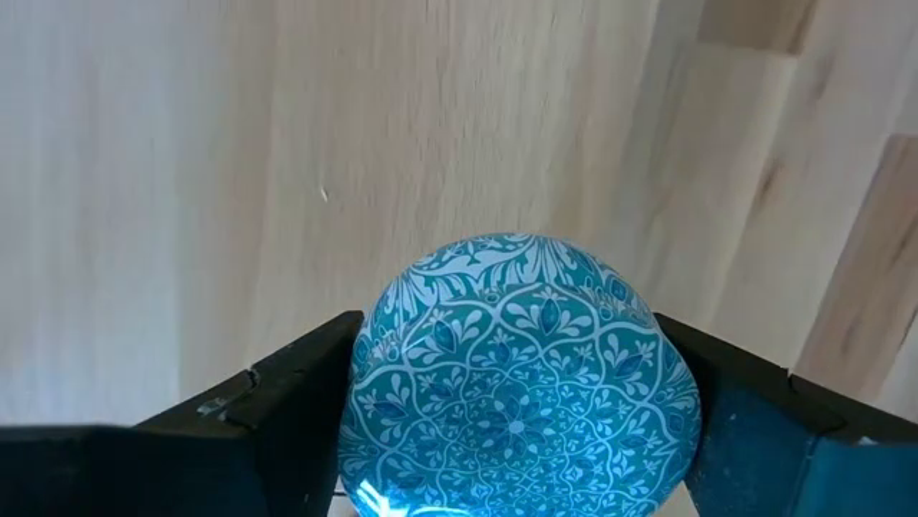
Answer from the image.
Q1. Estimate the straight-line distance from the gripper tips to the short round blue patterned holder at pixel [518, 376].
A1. 3.5 cm.

